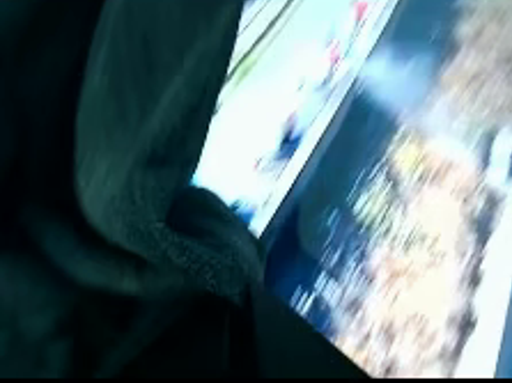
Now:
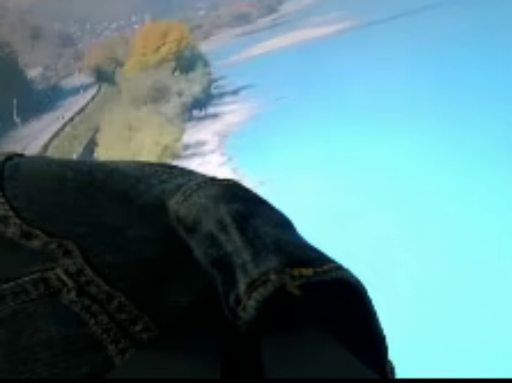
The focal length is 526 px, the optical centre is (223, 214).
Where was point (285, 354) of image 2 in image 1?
on the gripper
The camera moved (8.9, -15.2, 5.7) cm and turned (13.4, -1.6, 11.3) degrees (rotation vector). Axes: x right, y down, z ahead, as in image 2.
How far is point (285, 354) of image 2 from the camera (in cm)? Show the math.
Match in image 1: it moves with the camera, so can't triangulate
Depth by eye ≈ 10.7 cm
